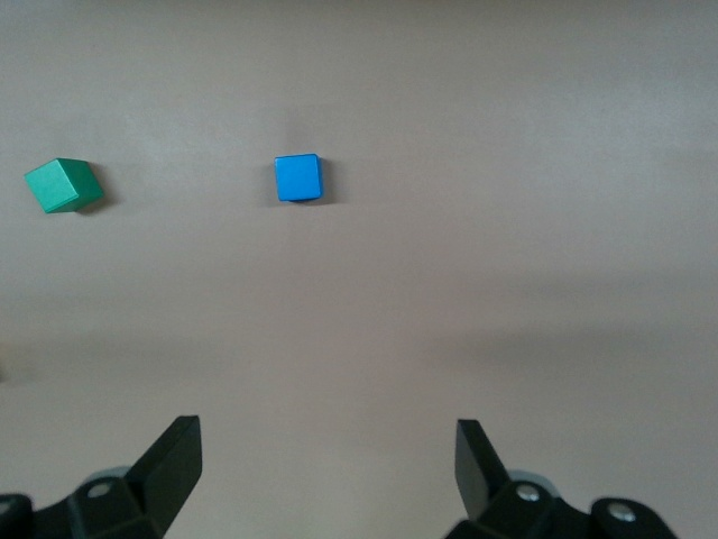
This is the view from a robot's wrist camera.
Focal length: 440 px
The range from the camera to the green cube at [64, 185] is 0.498 metres.
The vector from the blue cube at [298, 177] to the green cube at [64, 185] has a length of 0.274 metres.
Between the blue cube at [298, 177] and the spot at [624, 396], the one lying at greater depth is the spot at [624, 396].
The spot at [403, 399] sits 0.594 metres from the camera.
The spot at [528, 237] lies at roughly 0.551 metres from the camera.
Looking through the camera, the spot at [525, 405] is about 0.592 metres away.
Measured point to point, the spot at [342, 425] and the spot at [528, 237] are 0.355 metres apart.
